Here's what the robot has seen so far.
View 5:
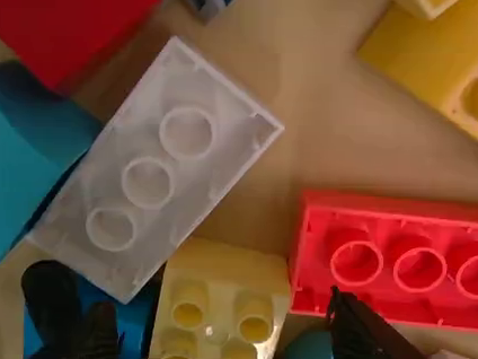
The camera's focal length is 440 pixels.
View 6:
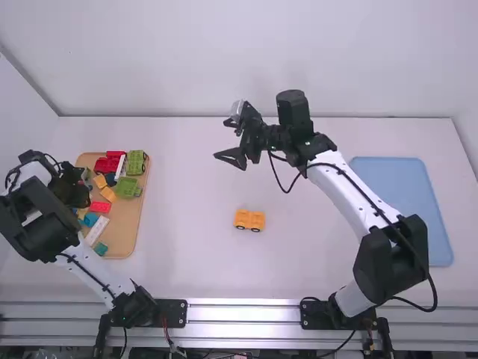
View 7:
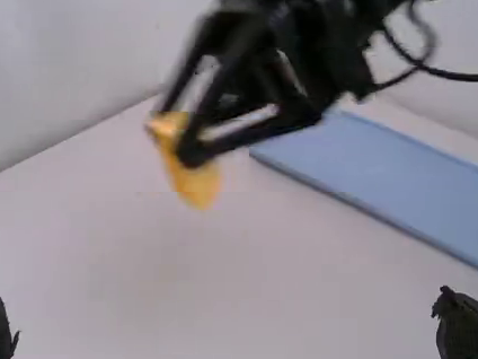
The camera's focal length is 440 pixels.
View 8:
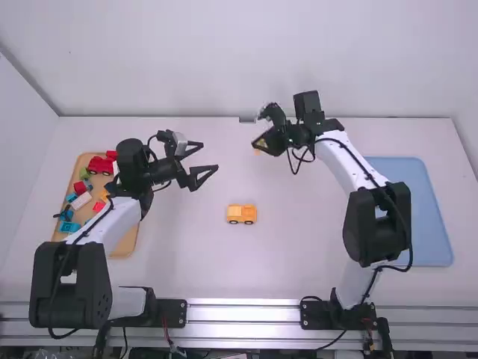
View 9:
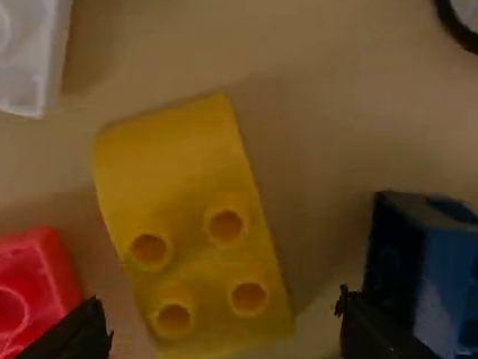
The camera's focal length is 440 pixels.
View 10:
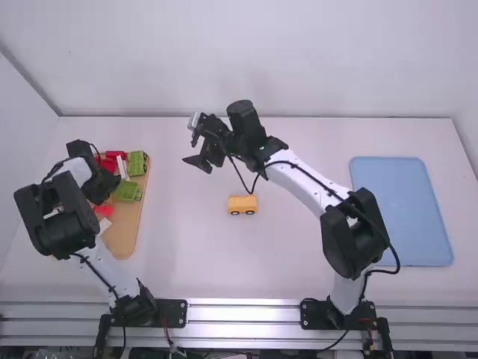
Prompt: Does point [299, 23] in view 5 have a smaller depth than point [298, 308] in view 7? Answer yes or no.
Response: yes

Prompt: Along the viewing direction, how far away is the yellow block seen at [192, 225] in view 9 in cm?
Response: 9.5 centimetres

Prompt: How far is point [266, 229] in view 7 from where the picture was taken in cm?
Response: 52.4 centimetres

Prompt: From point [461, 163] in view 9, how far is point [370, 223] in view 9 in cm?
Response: 2.8 centimetres

